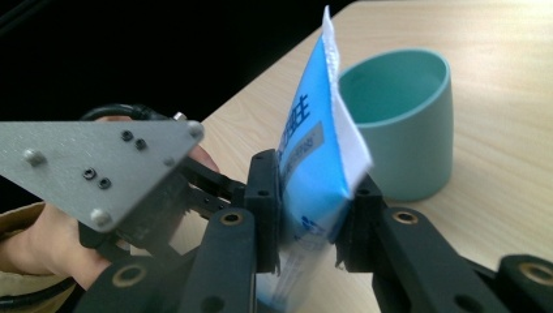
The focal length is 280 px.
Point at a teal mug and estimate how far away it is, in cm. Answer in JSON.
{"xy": [397, 85], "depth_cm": 24.2}
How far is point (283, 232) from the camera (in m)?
0.085
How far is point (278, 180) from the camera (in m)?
0.088
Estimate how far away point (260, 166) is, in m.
0.095
